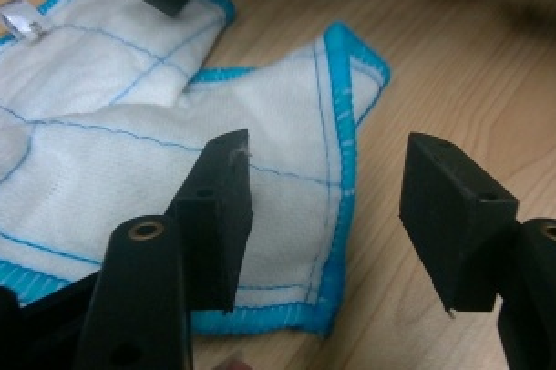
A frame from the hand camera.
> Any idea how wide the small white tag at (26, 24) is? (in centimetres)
2.0 cm
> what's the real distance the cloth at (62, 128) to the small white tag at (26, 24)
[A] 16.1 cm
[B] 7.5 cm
B
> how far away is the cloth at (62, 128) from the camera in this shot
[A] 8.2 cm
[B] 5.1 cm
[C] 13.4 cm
C
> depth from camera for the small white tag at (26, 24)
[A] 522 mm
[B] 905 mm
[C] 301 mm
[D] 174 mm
D
